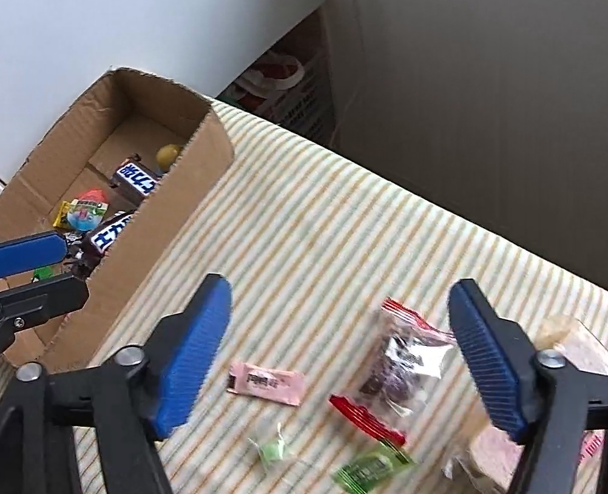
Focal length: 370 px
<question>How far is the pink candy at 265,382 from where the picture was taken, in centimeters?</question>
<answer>23.1 centimeters or so.</answer>
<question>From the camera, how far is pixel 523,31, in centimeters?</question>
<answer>Estimated at 40.4 centimeters.</answer>
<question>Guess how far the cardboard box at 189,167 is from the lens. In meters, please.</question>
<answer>It's about 0.250 meters away.</answer>
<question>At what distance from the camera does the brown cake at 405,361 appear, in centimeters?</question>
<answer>The depth is 20.1 centimeters.</answer>
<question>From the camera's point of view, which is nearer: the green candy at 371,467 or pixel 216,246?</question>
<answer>That would be the green candy at 371,467.</answer>
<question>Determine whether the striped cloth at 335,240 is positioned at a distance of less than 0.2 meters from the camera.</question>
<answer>no</answer>
